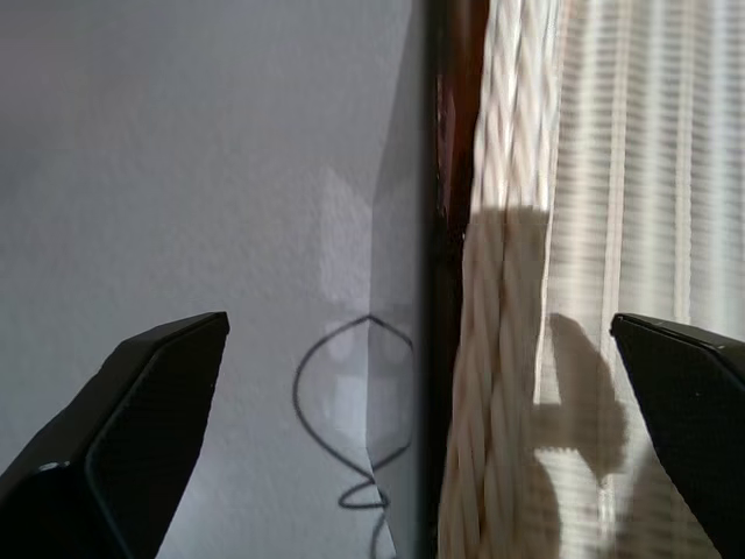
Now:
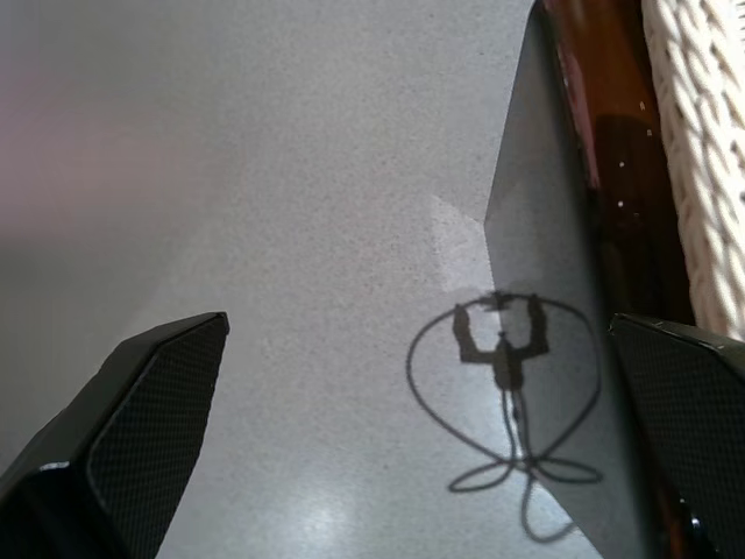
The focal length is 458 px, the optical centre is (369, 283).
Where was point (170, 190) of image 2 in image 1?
[37, 97]
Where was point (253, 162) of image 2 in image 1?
[142, 89]
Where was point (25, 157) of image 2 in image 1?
out of view
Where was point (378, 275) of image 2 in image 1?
[255, 237]
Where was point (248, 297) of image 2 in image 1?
[107, 235]
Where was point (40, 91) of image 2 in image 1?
out of view
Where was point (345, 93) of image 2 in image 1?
[258, 40]
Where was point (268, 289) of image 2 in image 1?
[131, 230]
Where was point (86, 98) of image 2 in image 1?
out of view
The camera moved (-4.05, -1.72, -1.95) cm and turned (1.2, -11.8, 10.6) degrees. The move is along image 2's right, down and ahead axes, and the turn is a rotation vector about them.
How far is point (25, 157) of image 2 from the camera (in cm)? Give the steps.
In image 1: out of view, so can't triangulate
Depth ≈ 88.8 cm
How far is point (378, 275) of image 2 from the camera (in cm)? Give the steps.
In image 1: (255, 237)
Lens distortion: small
Without the rotation = (255, 237) rotated by (-1.2, 11.8, -10.6) degrees = (346, 260)
Parallax in x = 346 - 378 = -32 px
Pixels from centre = 346 - 369 = -23 px
Depth = (focal length × move right - pixels from centre × move ahead) / parallax = (458 × (-4.05) - (-23) × (-1.95)) / (-32) = (-1854.9 - 44.85) / (-32) = -1899.75 / (-32) = 59.4 cm
